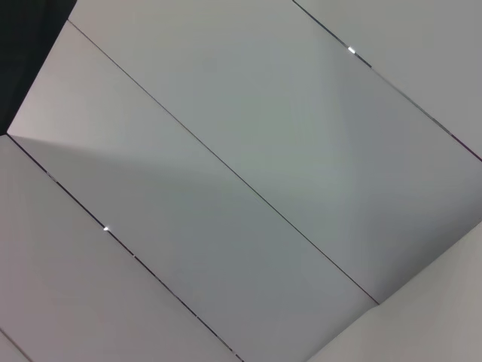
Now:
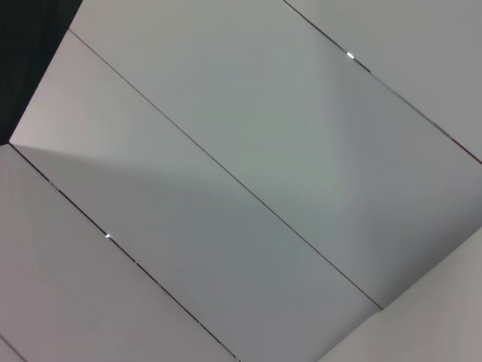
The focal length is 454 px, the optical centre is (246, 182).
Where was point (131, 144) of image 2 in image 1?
[130, 137]
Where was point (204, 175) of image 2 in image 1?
[203, 169]
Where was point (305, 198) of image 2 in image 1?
[304, 194]
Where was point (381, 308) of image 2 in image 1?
[378, 303]
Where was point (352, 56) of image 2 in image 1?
[354, 51]
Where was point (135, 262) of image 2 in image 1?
[133, 256]
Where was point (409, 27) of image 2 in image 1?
[411, 23]
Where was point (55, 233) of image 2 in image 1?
[53, 225]
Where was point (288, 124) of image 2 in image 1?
[288, 118]
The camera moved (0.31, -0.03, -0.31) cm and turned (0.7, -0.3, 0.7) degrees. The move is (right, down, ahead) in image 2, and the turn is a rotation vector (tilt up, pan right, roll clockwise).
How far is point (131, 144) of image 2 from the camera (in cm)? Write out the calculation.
In image 1: (130, 137)
Lens distortion: small
Without the rotation = (130, 137) rotated by (-0.7, 0.3, -0.7) degrees = (132, 144)
Parallax in x = 132 - 131 = 1 px, too small to triangulate
Depth ≈ 108.1 cm
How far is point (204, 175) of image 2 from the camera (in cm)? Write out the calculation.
In image 1: (203, 169)
Lens distortion: small
Without the rotation = (203, 169) rotated by (-0.7, 0.3, -0.7) degrees = (205, 175)
Parallax in x = 205 - 204 = 1 px, too small to triangulate
Depth ≈ 105.4 cm
